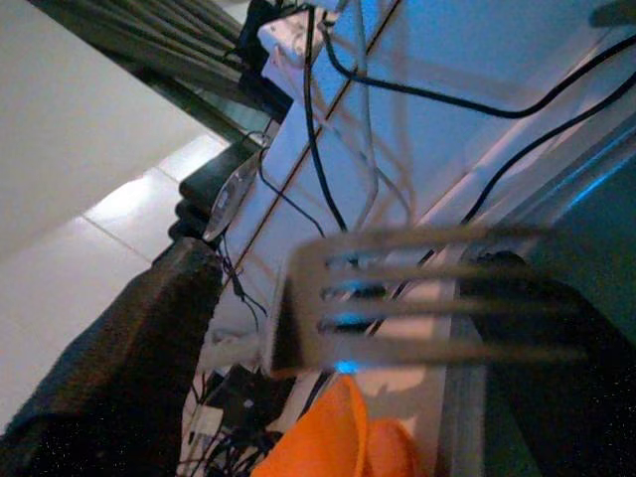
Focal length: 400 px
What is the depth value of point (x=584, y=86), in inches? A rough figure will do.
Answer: 13
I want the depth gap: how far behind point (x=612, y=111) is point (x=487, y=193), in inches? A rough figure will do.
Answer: 4
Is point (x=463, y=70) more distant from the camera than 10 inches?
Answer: yes
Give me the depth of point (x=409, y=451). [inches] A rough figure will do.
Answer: 11
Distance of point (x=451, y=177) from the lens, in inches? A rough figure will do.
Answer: 17
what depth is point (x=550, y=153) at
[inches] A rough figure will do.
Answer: 14
